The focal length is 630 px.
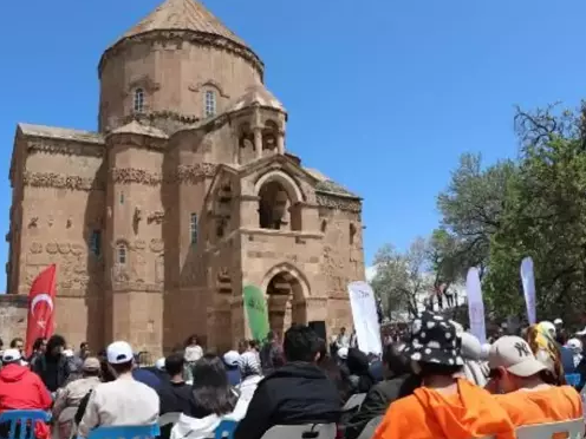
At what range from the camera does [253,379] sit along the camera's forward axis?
293 inches

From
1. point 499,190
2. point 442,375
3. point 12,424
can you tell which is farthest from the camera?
point 499,190

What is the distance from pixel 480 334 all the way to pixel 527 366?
953 cm

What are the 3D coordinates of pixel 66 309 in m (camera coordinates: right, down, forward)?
(-8.75, 3.50, 24.51)

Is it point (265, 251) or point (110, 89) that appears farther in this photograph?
point (110, 89)

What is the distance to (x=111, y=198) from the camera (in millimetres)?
25498

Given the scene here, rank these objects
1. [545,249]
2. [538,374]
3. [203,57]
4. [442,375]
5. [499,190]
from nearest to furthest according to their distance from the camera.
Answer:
[442,375], [538,374], [545,249], [203,57], [499,190]

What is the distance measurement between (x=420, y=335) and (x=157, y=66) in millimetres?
26755

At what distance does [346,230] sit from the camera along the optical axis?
30.7 m

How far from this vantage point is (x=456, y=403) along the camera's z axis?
2854mm

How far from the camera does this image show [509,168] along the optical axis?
34.6 m

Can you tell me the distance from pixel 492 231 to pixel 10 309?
78.9ft

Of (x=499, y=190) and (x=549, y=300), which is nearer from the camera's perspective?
(x=549, y=300)

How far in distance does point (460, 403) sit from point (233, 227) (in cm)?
2033

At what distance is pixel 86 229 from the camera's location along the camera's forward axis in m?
25.8

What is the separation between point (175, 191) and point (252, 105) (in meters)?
4.84

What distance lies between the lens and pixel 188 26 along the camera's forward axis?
28.7m

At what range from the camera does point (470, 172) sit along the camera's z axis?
1471 inches

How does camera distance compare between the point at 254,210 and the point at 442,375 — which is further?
the point at 254,210

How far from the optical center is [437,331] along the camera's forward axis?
3148mm

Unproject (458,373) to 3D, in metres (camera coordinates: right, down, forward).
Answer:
(0.83, 0.77, 3.12)

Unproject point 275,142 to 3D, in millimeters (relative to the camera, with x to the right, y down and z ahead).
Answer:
(-685, -3100, 25164)

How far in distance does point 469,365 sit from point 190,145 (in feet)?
71.3
